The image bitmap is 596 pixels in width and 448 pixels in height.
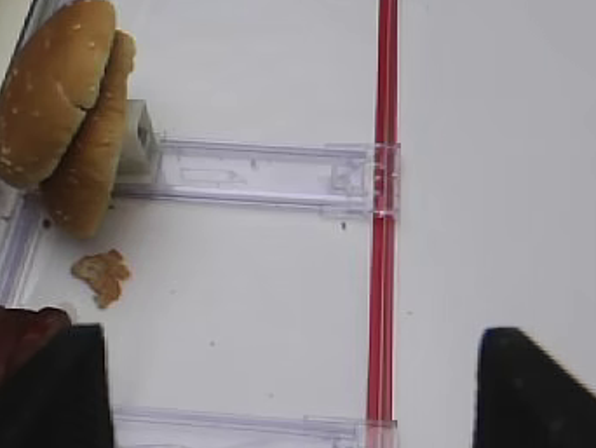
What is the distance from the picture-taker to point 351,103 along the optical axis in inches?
16.32

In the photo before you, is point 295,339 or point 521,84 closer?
point 295,339

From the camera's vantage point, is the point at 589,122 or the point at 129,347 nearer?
the point at 129,347

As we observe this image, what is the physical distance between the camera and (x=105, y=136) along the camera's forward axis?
33.4 cm

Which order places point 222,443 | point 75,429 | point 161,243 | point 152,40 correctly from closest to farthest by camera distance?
point 75,429, point 222,443, point 161,243, point 152,40

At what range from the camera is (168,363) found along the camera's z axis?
350 millimetres

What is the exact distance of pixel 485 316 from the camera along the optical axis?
32.6 cm

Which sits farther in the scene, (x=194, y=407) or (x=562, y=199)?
(x=562, y=199)

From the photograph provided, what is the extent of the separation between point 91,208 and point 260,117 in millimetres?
104

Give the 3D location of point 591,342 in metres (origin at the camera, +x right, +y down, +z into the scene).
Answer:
(0.119, 0.047, 0.351)

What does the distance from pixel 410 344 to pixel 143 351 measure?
0.357ft

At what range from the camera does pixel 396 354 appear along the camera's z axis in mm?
348

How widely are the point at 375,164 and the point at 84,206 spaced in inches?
5.25

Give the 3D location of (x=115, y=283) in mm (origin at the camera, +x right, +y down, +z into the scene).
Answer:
(-78, 25, 365)

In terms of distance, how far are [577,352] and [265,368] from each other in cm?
12.0

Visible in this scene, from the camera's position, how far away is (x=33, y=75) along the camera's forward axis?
1.075 feet

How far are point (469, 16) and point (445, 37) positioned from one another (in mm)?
21

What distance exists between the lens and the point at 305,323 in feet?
1.173

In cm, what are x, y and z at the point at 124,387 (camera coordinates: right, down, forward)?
(-6.9, 6.5, 34.7)

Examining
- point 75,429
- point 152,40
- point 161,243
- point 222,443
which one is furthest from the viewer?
point 152,40

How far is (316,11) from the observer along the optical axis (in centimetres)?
45.0

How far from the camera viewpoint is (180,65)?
1.419 ft

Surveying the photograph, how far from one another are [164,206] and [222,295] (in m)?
0.053
